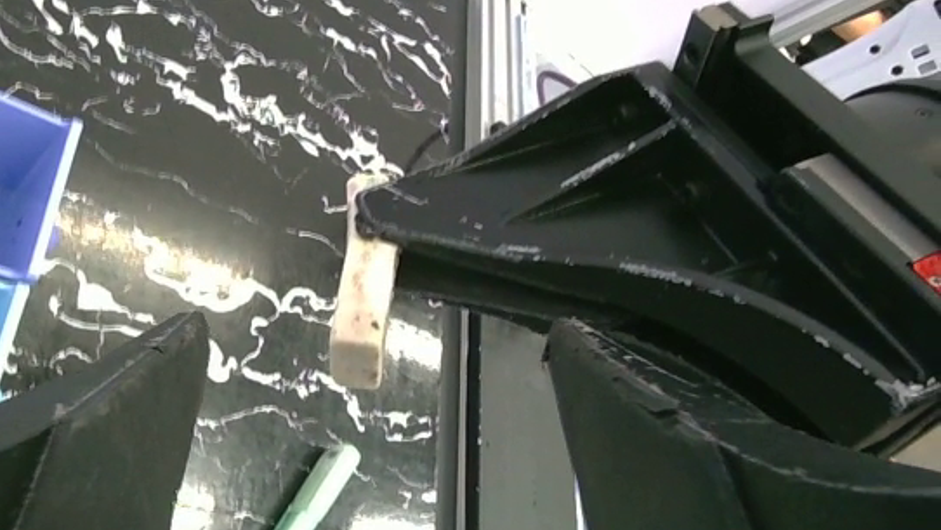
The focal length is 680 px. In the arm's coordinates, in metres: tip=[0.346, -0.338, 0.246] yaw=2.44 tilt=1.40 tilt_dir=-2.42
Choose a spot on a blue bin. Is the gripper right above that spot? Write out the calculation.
Blue bin: pixel (0, 153)
Spot straight below the gripper: (370, 333)
Offset right in the picture ≈ -0.058 m
Offset up in the picture ≈ 0.121 m
Picture right, in the arm's axes = (cos(yaw), sin(yaw)) = (cos(2.44), sin(2.44)) = (-0.764, 0.645)
Picture up, in the arm's axes = (-sin(yaw), cos(yaw)) = (-0.645, -0.764)
Move = offset right × picture right + offset up × picture up = -0.058 × (-0.764, 0.645) + 0.121 × (-0.645, -0.764) = (-0.034, -0.130) m
Goal = tip + move = (0.346, -0.338) + (-0.034, -0.130) = (0.312, -0.468) m
Distance to move = √((-0.034)² + (-0.130)²) = 0.134 m
Lined up (within 0.02 m)? 0.134 ≥ 0.02, so no
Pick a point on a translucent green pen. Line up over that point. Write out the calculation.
Translucent green pen: pixel (334, 470)
Spot straight below the gripper: (370, 333)
Offset right in the picture ≈ 0.150 m, ignoring height (the point only appears left of the landing spot because of the viewpoint)
Offset up in the picture ≈ 0.012 m, ignoring height (the point only appears below the landing spot because of the viewpoint)
Picture right, in the arm's axes = (cos(yaw), sin(yaw)) = (cos(2.44), sin(2.44)) = (-0.764, 0.645)
Picture up, in the arm's axes = (-sin(yaw), cos(yaw)) = (-0.645, -0.764)
Move = offset right × picture right + offset up × picture up = 0.150 × (-0.764, 0.645) + 0.012 × (-0.645, -0.764) = (-0.122, 0.088) m
Goal = tip + move = (0.346, -0.338) + (-0.122, 0.088) = (0.224, -0.250) m
Distance to move = √((-0.122)² + 0.088²) = 0.150 m
Lined up before the move (within 0.02 m)? 0.150 ≥ 0.02, so no
